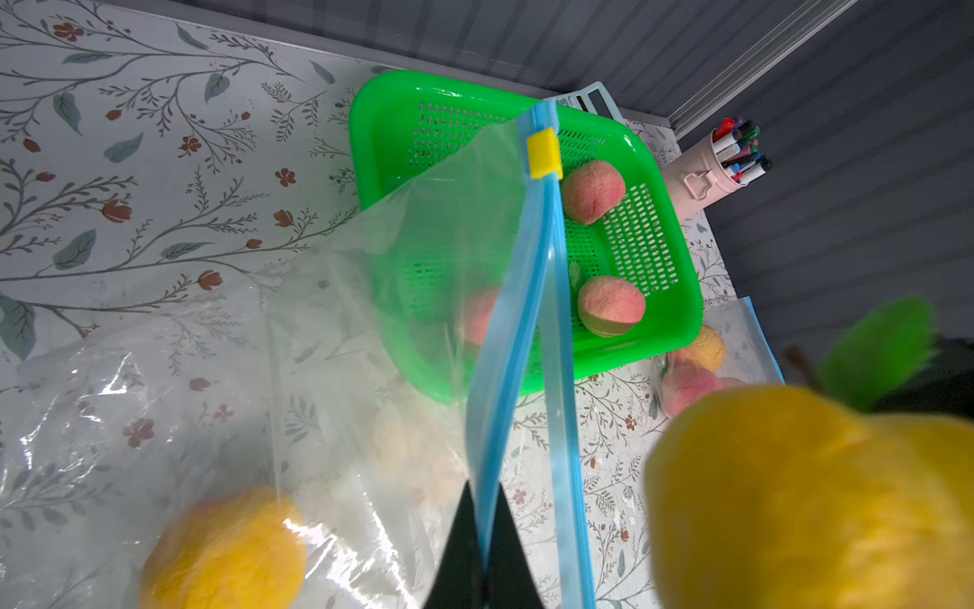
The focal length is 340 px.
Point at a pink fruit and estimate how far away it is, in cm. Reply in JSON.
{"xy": [593, 187], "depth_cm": 40.9}
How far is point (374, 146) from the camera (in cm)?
27.7
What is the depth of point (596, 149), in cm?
42.4
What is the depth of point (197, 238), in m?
0.268
